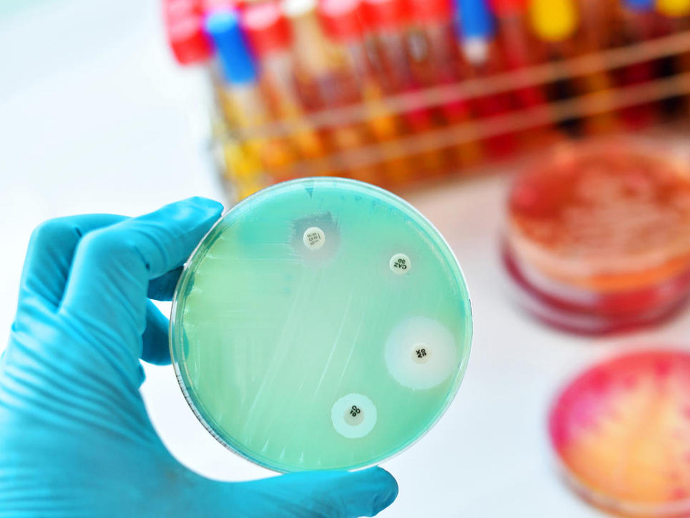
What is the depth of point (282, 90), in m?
0.613
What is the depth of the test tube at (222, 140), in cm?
60.1
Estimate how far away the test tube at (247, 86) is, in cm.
61.1
